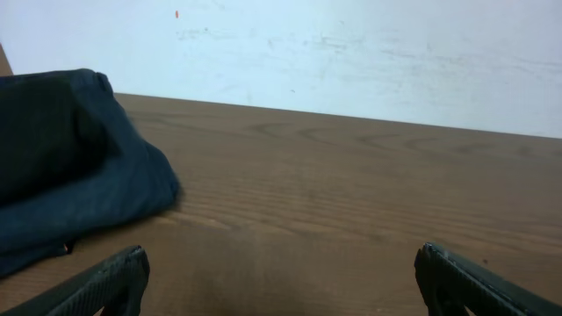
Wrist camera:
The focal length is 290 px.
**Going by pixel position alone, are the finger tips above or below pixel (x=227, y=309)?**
In the photo, the finger tips are above pixel (x=227, y=309).

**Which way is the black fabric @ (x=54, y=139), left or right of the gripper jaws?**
The black fabric @ (x=54, y=139)? left.

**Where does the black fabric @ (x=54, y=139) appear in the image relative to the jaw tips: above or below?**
The black fabric @ (x=54, y=139) appears above the jaw tips in the image.

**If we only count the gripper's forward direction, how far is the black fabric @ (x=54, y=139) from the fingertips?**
Roughly 0.137 m ahead of the tips.

